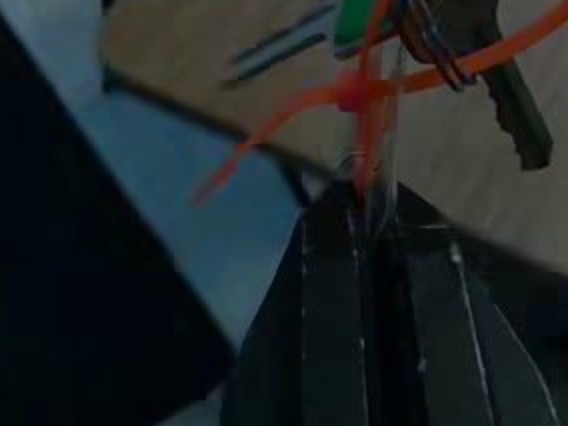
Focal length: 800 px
Has the point at [471, 27] got more than 5 in of space between it and the camera?
a) Yes b) No
b) No
Compute the depth of the point at [417, 357] in camera coordinates.
a) 5.3 in b) 9.5 in c) 3.0 in d) 1.7 in
c) 3.0 in
Looking at this photo, would you say the point at [379, 243] is nearer to the camera than the point at [459, 225]?
a) Yes b) No
a) Yes
How much farther away does the point at [553, 279] sit than the point at [371, 223]?
a) 10.7 in b) 5.3 in
b) 5.3 in
